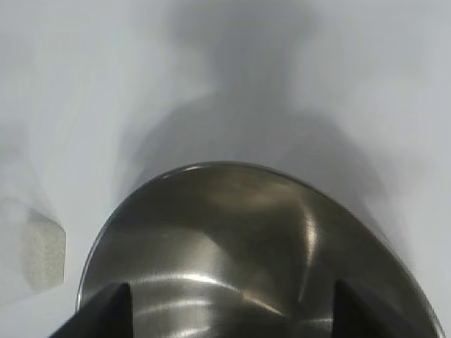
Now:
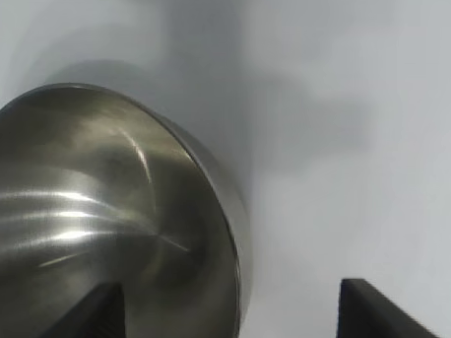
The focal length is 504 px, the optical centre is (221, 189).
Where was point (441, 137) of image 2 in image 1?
out of view
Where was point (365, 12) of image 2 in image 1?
[368, 69]
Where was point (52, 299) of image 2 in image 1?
out of view
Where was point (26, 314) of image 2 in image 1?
out of view
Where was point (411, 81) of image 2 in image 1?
[418, 133]
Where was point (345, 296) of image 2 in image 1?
on the gripper
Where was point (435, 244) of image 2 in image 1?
out of view
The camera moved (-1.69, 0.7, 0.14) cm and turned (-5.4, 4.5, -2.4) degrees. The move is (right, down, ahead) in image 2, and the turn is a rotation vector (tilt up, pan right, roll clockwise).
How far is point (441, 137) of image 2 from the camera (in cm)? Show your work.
Match in image 1: out of view, so can't triangulate
Depth ≈ 27.2 cm
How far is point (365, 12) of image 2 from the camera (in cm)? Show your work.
Match in image 1: (368, 69)
Lens distortion: small
Corrected for the turn = (368, 69) rotated by (5.4, -4.5, 2.4) degrees = (335, 26)
Shift in x = 335 − 365 = -30 px
Pixels from centre = 335 − 221 = 114 px
Depth = (focal length × move right − pixels from centre × move ahead) ÷ shift = (504 × (-1.69) − 114 × 0.14) ÷ (-30) = (-851.76 − 15.96) ÷ (-30) = -867.72 ÷ (-30) = 28.9 cm
